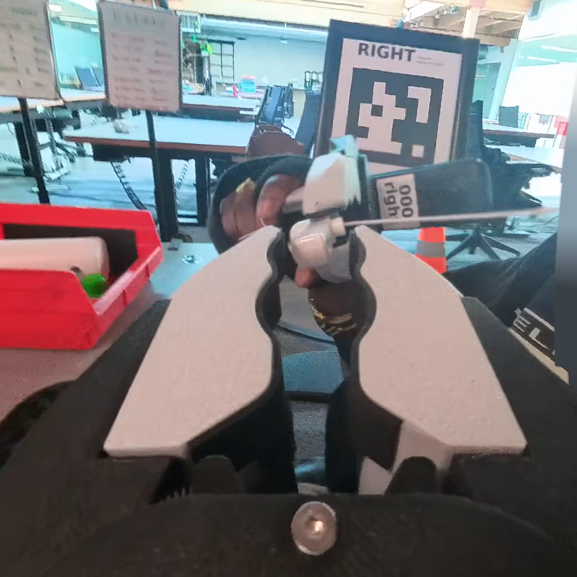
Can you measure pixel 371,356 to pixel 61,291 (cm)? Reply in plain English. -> Pixel 371,356 and pixel 61,291 are 40.8 cm apart.
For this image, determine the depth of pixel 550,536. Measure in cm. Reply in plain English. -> Relative to the camera, pixel 550,536 sits at a depth of 5.2 cm.
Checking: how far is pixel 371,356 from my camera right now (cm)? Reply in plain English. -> From the lens, pixel 371,356 is about 7.8 cm away.
